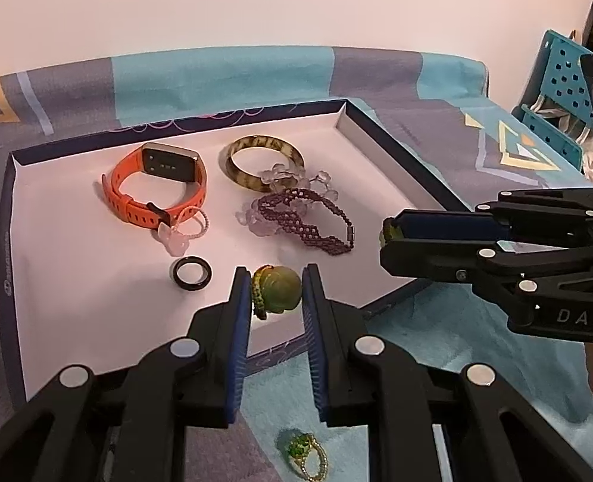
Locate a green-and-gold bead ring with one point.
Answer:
[274, 291]

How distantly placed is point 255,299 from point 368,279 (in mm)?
123

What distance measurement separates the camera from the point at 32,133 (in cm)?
26.8

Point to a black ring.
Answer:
[191, 274]

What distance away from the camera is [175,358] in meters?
0.078

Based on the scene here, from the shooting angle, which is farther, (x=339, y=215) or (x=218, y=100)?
(x=218, y=100)

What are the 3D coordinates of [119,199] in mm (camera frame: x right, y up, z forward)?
(-109, 23, 205)

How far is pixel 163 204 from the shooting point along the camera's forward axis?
0.234m

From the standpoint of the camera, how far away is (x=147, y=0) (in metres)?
0.259

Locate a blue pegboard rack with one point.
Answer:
(563, 86)

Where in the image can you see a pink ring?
(188, 226)

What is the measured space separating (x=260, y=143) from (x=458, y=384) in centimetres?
25.9

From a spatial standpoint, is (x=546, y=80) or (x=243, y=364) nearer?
(x=243, y=364)

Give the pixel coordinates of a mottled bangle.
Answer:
[262,160]

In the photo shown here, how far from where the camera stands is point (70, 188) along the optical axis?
22.1 centimetres

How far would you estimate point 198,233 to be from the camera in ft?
0.731

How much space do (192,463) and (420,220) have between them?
0.160 meters

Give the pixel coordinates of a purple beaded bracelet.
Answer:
(307, 223)

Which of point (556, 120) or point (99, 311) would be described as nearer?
point (99, 311)

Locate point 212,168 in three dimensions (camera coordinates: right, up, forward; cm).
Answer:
(-6.3, 5.4, 26.7)

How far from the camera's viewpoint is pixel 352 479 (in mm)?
149

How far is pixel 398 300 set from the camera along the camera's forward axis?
209 millimetres
